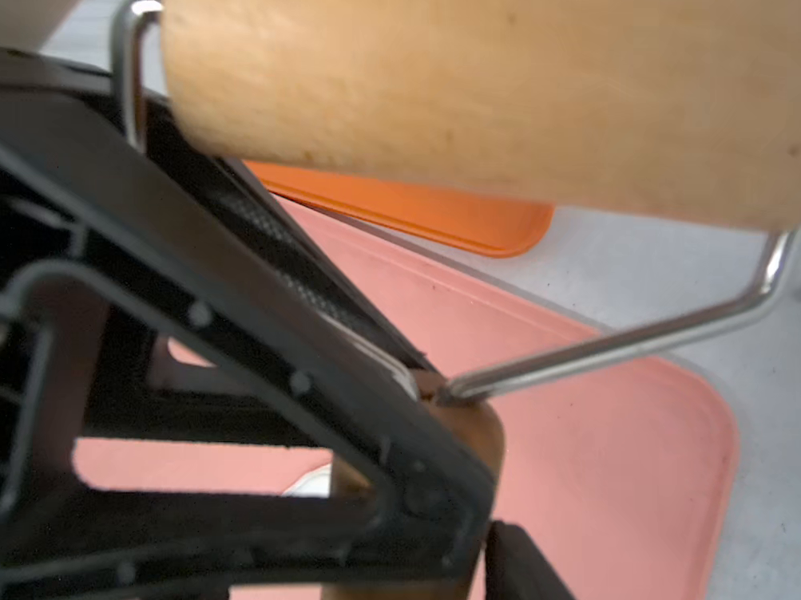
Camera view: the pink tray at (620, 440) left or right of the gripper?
Hmm, right.
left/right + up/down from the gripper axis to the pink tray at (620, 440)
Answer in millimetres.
The gripper should go 153mm to the right and 147mm down.
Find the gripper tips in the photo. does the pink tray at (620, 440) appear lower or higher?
The pink tray at (620, 440) is higher in the photo.
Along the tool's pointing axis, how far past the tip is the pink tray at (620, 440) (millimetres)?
174mm ahead.
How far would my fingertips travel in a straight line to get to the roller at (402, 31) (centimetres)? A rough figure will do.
It measures 8cm.
